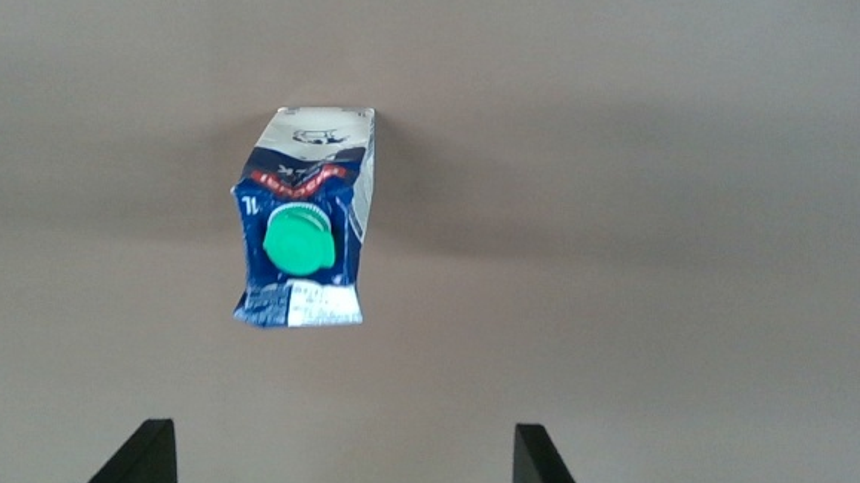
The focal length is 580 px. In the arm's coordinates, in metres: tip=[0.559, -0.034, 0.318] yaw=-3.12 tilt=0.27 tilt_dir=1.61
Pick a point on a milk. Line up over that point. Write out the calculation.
Milk: at (306, 240)
Where the gripper would land: (361, 243)
Error right in the image: about -0.026 m
Error up in the image: about 0.010 m
Image right, in the arm's axes = (cos(yaw), sin(yaw)) = (cos(-3.12), sin(-3.12)) = (-1.000, -0.022)
Image up, in the arm's axes = (-sin(yaw), cos(yaw)) = (0.022, -1.000)
Move = error right * image right + error up * image up = -0.026 * (-1.000, -0.022) + 0.010 * (0.022, -1.000) = (0.026, -0.009) m
Target = tip + move = (0.559, -0.034) + (0.026, -0.009) = (0.585, -0.043) m
Distance to move = sqrt(0.026^2 + (-0.009)^2) = 0.028 m
Lined up already (within 0.02 m)? 0.028 >= 0.02, so no
